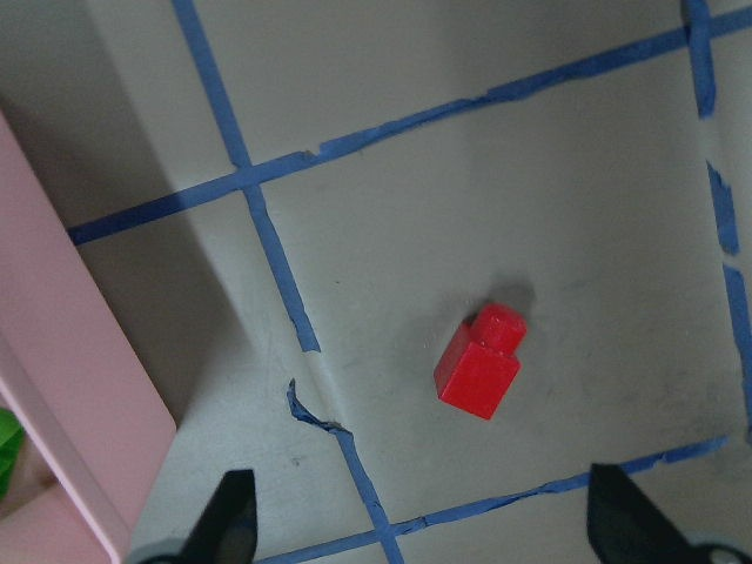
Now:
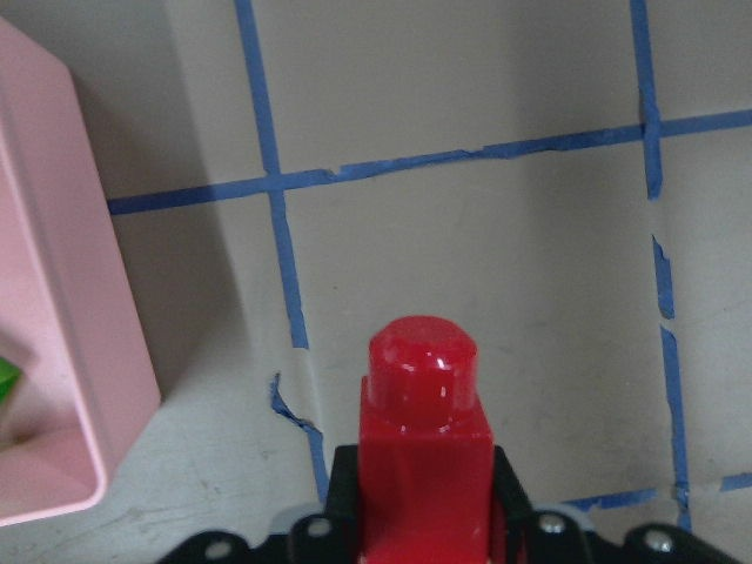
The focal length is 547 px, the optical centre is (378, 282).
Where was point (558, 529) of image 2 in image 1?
on the gripper
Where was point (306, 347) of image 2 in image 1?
[317, 349]
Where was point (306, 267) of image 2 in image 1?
[301, 265]
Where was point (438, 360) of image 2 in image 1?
moved
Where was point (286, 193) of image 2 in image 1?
[262, 186]
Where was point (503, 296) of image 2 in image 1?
[532, 261]
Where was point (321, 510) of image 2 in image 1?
on the gripper
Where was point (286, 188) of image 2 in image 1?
[261, 181]
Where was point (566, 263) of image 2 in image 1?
[604, 212]
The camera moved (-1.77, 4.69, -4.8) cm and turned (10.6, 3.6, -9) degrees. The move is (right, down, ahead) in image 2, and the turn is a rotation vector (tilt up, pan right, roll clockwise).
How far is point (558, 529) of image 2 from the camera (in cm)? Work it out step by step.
In image 1: it moves with the camera, so can't triangulate
Depth ≈ 11.0 cm
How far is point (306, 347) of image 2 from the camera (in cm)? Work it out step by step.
In image 1: (317, 349)
Lens distortion: small
Without the rotation = (317, 349) rotated by (-10.6, -3.6, 9) degrees = (260, 442)
Disparity in y = 442 - 347 = 95 px
Pixels from centre = 442 - 282 = 160 px
Depth = (focal length * move down - pixels from centre * move ahead) / disparity = (547 * 4.69 - 160 * (-4.8)) / 95 = (2565.43 - (-768)) / 95 = 3333.43 / 95 = 35.1 cm
